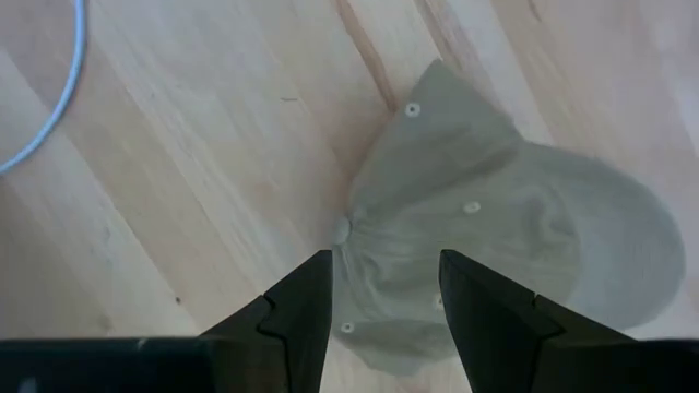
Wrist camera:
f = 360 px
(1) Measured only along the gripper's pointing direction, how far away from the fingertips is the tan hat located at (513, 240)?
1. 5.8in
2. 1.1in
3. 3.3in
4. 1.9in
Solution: 3
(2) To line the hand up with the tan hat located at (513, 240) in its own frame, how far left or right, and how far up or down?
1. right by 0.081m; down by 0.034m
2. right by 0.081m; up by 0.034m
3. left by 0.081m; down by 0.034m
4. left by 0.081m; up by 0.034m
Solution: 1
